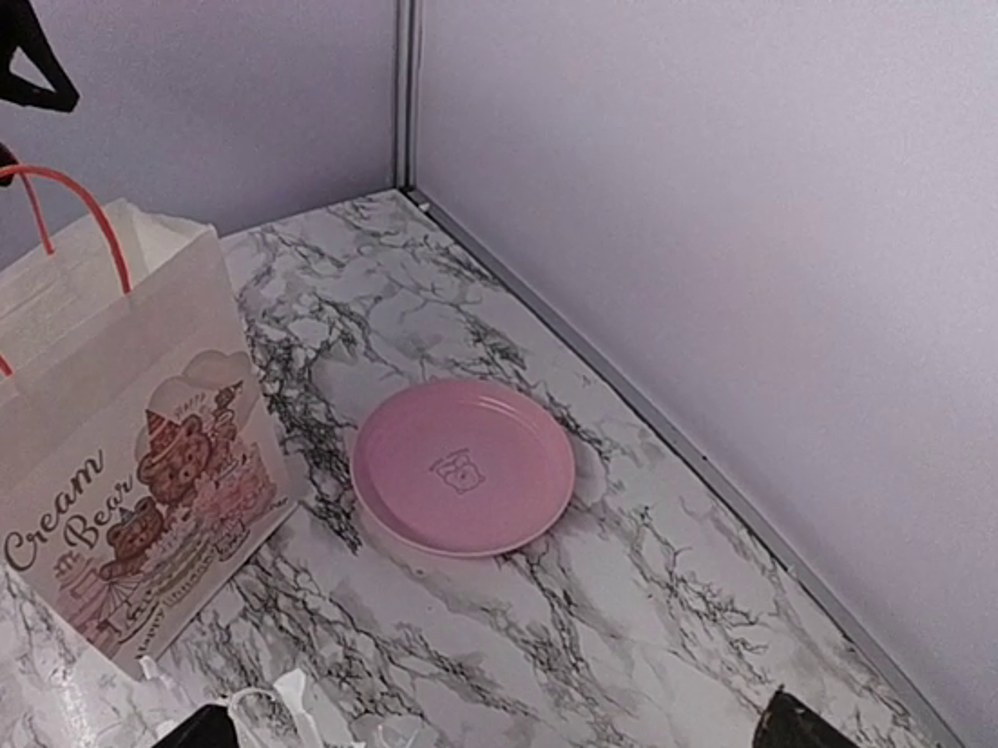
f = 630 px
The side-to-side move that centers the gripper on the bag at column 102, row 442 is 21.9 cm left.
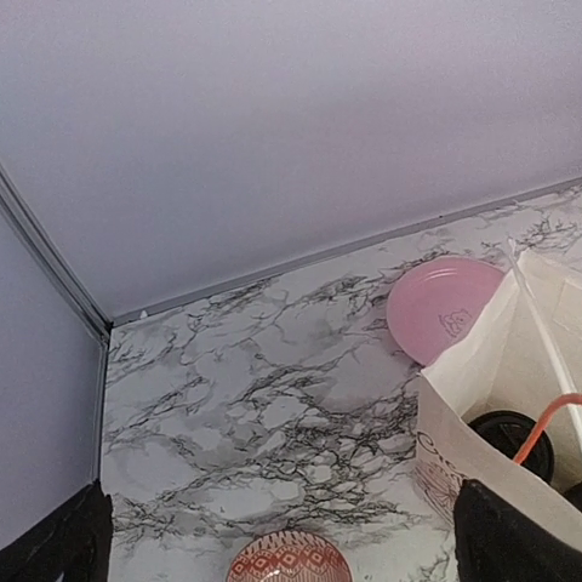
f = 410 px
The side-to-side move that centers the gripper on the bag at column 497, row 369 is 17.1 cm right.
